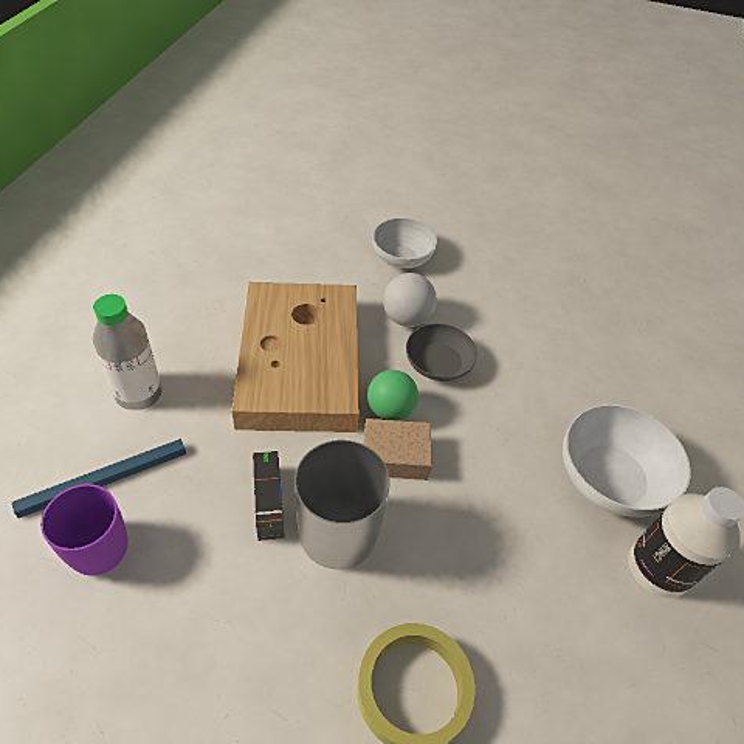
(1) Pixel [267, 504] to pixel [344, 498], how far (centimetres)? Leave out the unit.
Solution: 8
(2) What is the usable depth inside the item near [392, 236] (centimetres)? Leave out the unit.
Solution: 3
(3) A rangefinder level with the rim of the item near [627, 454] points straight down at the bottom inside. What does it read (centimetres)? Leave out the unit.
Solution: 4
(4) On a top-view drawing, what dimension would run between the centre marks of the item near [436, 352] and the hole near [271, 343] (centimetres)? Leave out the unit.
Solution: 20
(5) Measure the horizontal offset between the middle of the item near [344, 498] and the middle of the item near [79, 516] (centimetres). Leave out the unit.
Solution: 23
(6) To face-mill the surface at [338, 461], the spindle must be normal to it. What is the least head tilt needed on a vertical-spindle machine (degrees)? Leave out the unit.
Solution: 89
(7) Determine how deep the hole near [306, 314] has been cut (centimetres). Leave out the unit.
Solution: 2
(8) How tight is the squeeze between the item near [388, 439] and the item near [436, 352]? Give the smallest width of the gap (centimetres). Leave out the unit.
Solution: 7
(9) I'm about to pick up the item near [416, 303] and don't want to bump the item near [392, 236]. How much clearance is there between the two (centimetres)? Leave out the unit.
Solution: 4
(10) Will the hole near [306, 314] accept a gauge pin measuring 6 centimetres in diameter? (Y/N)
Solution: N
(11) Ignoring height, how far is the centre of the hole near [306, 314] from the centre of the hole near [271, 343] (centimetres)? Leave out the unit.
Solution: 6
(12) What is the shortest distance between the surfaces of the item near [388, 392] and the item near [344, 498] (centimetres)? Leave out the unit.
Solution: 9
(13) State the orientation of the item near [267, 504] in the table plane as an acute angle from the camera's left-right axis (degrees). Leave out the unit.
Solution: 81
